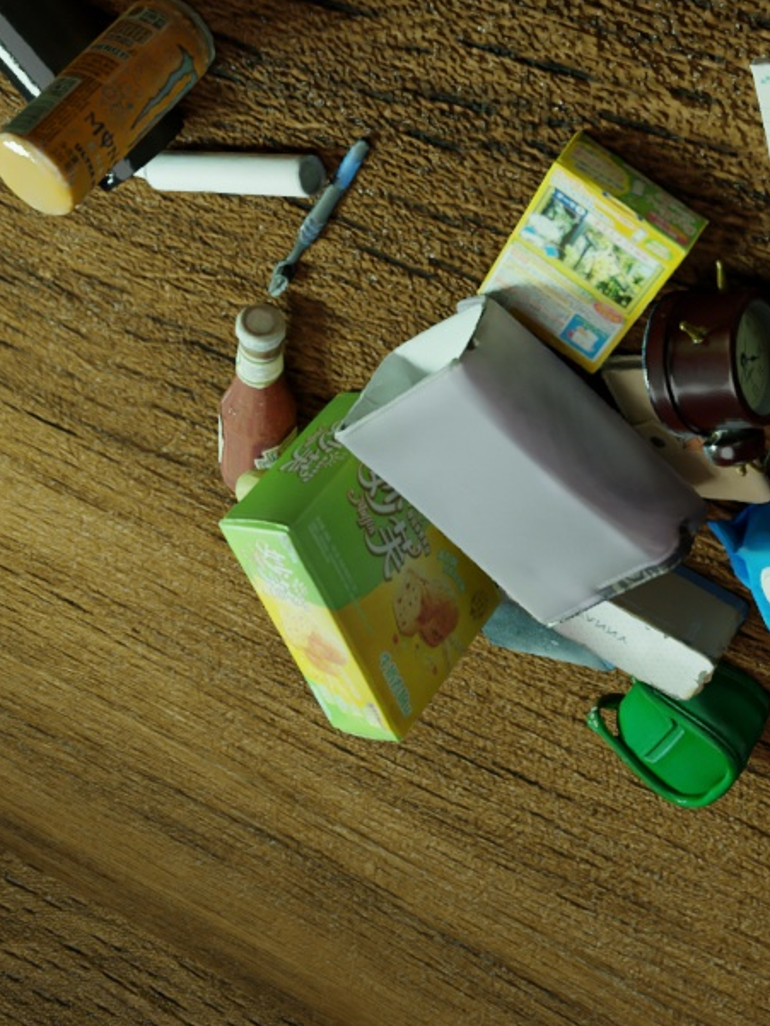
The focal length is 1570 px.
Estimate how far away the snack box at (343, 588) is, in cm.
114.2
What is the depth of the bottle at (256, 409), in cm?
117.8
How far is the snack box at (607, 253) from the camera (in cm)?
89.0
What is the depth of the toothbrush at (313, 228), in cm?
101.0
